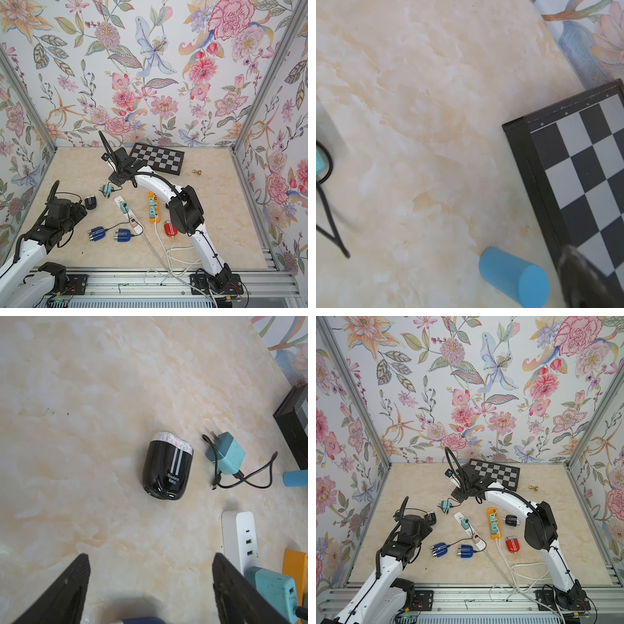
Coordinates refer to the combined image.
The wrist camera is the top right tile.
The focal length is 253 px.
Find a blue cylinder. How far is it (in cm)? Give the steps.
Location: (514, 278)
Edge pixels: (504, 293), (526, 260)
Span in the image = √((526 − 504)² + (293 − 260)²) = 40 px
True span ≈ 3.2 cm
Depth = focal length × true span ÷ span in the image = 253 × 3.2 ÷ 40 = 20.2 cm
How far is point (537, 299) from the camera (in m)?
0.19
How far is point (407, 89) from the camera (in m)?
0.25
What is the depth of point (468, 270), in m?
0.24
